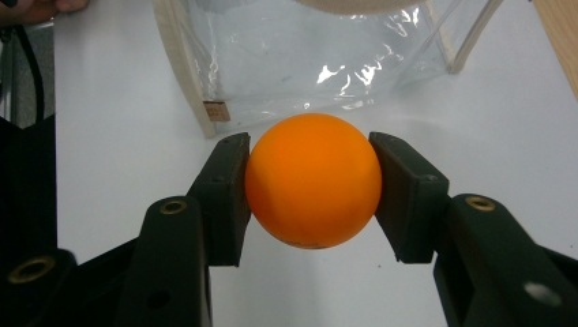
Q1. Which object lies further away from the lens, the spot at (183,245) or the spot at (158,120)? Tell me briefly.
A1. The spot at (158,120), it's more distant.

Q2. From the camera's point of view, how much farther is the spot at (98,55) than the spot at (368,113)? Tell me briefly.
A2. 45 millimetres.

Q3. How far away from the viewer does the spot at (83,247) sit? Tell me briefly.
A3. It's roughly 279 millimetres from the lens.

